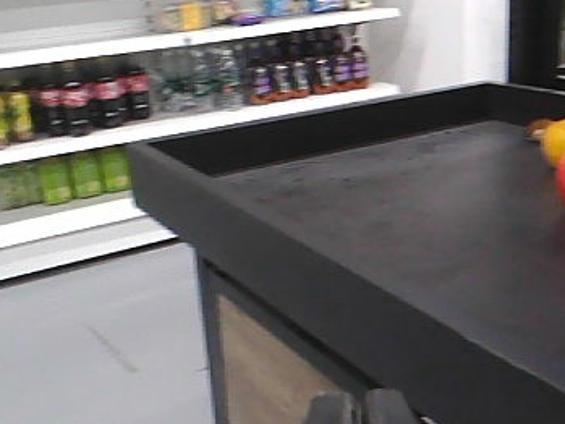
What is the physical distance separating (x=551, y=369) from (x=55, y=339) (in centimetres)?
200.1

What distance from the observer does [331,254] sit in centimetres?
73.6

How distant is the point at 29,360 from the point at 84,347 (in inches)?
5.56

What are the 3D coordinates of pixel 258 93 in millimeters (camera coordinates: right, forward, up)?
(-90, 3092, 450)

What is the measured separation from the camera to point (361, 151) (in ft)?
4.46

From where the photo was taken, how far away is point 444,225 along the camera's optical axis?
983 millimetres

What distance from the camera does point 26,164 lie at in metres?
2.96

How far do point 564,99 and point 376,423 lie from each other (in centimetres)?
135.3

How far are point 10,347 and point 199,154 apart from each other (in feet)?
4.21

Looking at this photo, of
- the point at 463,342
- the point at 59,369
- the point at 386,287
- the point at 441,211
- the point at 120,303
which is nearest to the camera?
the point at 463,342

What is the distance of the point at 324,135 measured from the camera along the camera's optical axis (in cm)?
137.1

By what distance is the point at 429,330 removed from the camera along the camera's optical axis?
60.2 cm

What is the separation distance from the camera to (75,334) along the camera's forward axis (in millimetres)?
2333

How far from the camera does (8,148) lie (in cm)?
274.0

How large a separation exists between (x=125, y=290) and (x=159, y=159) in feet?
5.12

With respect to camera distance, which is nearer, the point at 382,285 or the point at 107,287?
the point at 382,285

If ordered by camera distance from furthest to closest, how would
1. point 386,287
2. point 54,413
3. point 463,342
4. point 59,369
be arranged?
point 59,369 → point 54,413 → point 386,287 → point 463,342

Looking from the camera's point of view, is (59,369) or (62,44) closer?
(59,369)

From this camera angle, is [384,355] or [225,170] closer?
[384,355]

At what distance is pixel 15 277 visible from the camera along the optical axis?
109.60 inches

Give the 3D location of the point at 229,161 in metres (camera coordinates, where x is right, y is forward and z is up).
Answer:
(-0.084, 1.297, 0.080)

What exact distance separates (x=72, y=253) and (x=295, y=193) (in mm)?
1794

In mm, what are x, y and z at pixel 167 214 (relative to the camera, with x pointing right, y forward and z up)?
(-156, 1114, -4)
